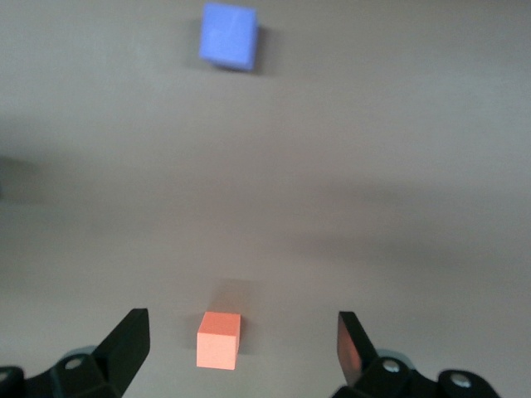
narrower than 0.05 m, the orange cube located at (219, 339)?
no
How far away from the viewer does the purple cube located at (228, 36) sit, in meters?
approx. 0.379 m
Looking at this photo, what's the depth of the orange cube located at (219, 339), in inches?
approx. 19.5 in
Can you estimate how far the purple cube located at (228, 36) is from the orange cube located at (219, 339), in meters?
approx. 0.429 m
